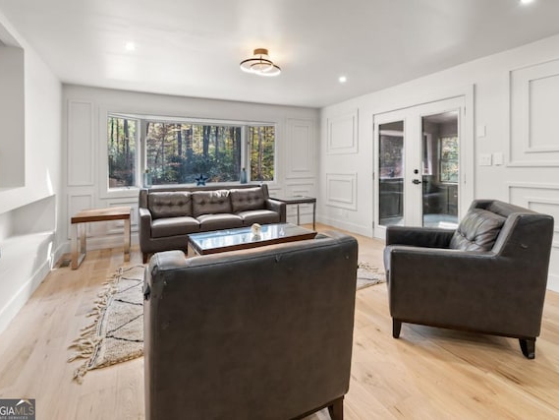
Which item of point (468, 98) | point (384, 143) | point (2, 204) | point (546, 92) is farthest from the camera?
point (384, 143)

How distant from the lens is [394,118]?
4.58 meters

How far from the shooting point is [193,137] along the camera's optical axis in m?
5.42

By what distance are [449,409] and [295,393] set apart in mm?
814

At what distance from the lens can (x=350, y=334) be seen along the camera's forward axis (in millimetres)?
1318

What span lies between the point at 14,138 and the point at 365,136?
435 centimetres

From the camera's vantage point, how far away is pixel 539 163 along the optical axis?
295 centimetres

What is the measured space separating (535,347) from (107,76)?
16.0 feet

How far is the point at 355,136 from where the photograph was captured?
17.5 feet

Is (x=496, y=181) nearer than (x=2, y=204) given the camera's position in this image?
No

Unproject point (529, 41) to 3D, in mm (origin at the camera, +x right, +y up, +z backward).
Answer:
(2326, 1565, -2953)

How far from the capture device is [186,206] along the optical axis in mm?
4556

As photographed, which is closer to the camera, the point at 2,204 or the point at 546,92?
the point at 2,204

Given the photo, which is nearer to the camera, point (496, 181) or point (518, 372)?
point (518, 372)

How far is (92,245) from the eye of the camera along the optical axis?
4.53m

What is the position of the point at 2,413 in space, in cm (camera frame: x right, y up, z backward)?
(-127, -93, -151)

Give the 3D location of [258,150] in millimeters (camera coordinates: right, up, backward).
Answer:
(-372, 1082, -5928)

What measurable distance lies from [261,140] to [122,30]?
337 cm

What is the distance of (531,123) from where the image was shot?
9.86 ft

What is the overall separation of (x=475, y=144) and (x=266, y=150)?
345cm

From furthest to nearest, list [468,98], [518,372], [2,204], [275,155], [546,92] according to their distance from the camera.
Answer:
[275,155] → [468,98] → [546,92] → [2,204] → [518,372]

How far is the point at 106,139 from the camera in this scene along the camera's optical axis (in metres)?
4.65

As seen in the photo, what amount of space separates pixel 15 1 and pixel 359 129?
14.2ft
